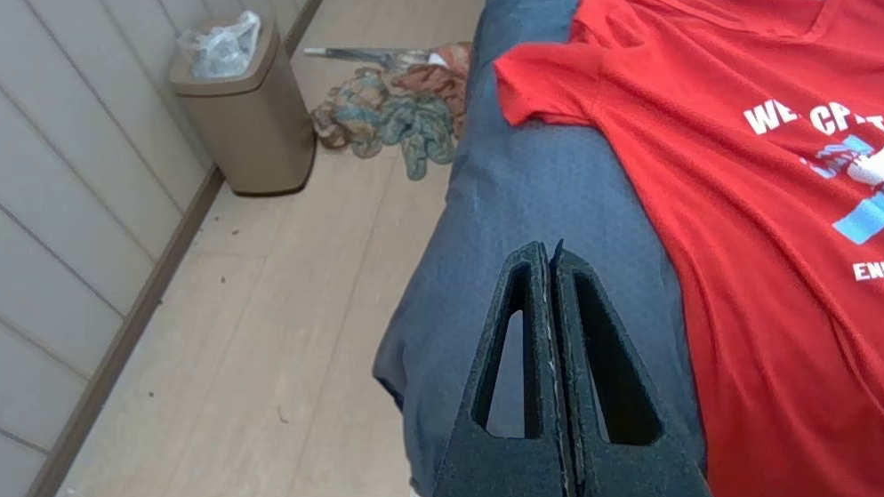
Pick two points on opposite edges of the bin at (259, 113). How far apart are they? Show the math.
Physical size: about 22.8 cm
Edge pixels: (202, 140), (300, 94)
Size in pixels = sqrt((300 - 202)^2 + (140 - 94)^2) = 108 px
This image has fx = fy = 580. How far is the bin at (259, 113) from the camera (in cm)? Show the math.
Distance = focal length * physical size / size in pixels = 580 * 22.8 / 108 = 122.4 cm
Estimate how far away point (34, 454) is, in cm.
97.7
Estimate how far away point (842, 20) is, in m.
0.53
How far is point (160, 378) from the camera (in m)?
1.10
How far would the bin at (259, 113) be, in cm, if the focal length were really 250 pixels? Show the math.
Distance = focal length * physical size / size in pixels = 250 * 22.8 / 108 = 52.8 cm
